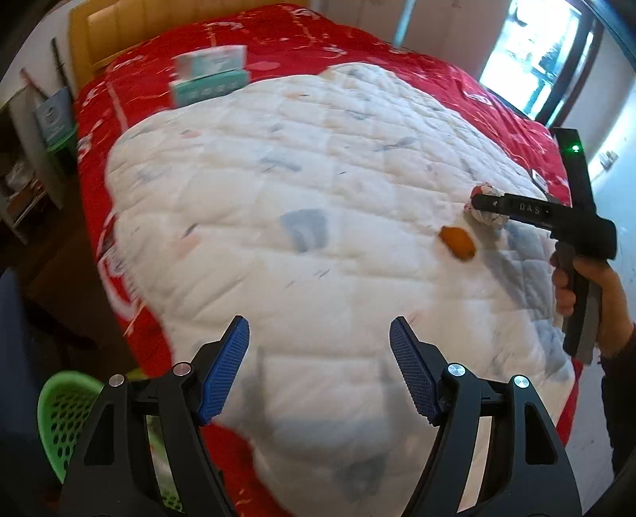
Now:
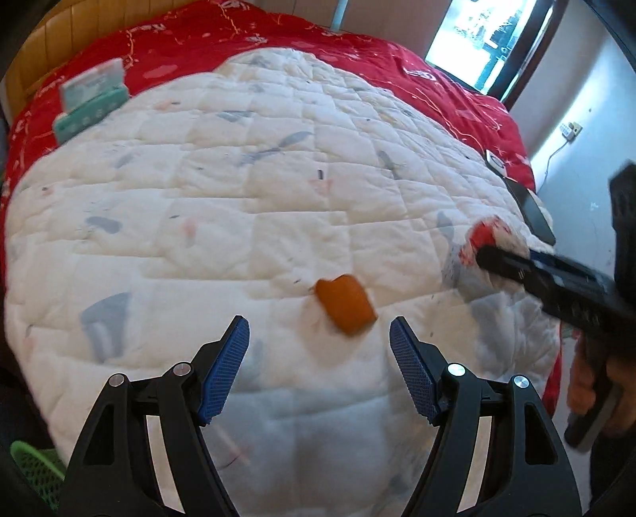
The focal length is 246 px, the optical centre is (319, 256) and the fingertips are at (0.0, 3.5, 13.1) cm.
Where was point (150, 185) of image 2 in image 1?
[309, 149]
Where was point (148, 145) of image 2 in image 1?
[291, 121]
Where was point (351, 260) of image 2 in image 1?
[455, 222]
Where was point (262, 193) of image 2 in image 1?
[396, 172]
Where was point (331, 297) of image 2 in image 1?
[450, 237]
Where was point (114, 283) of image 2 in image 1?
[305, 202]
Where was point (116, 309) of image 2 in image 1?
[314, 217]
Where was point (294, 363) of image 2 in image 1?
[435, 269]
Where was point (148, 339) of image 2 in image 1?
[344, 241]
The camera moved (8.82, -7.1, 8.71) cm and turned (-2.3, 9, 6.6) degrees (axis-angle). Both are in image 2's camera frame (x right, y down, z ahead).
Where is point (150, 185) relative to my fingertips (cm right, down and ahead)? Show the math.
Match in image 1: (309, 149)
Lens distortion: too large to triangulate
Depth ≈ 18.2 cm
Right of the camera ≈ -15.7 cm
Down from the camera ≈ -6.7 cm
Offset = (right, down, depth) - fingertips = (-15.7, -6.7, 18.2) - (0.0, 3.5, 13.1) = (-15.7, -10.2, 5.1) cm
Between the fingers? no
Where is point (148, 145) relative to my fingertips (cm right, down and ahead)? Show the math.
Match in image 1: (291, 121)
Lens distortion: too large to triangulate
Depth ≈ 20.9 cm
Right of the camera ≈ -19.7 cm
Down from the camera ≈ -12.8 cm
Offset = (right, down, depth) - fingertips = (-19.7, -12.8, 20.9) - (0.0, 3.5, 13.1) = (-19.7, -16.3, 7.8) cm
Between the fingers? no
